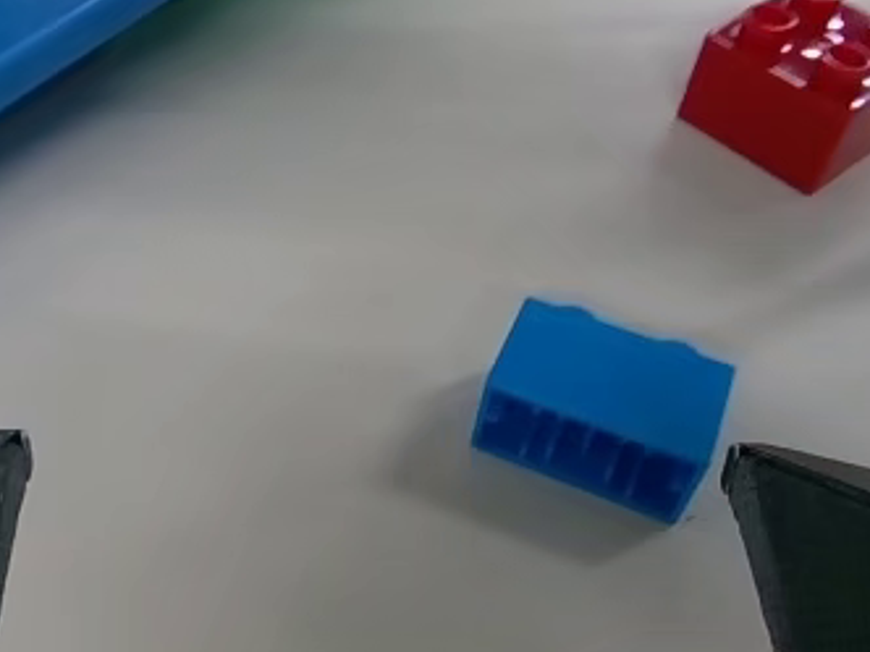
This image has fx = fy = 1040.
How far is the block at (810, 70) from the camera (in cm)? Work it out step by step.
Actual size ≈ 3.6 cm
Edge pixels: (755, 164), (849, 7)
Size in pixels = √((849 − 755)² + (164 − 7)²) = 183 px
Distance = focal length × actual size / size in pixels = 1040 × 3.6 / 183 = 20.5 cm
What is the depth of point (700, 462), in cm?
13.8
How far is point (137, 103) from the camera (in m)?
0.21
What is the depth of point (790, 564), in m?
0.09
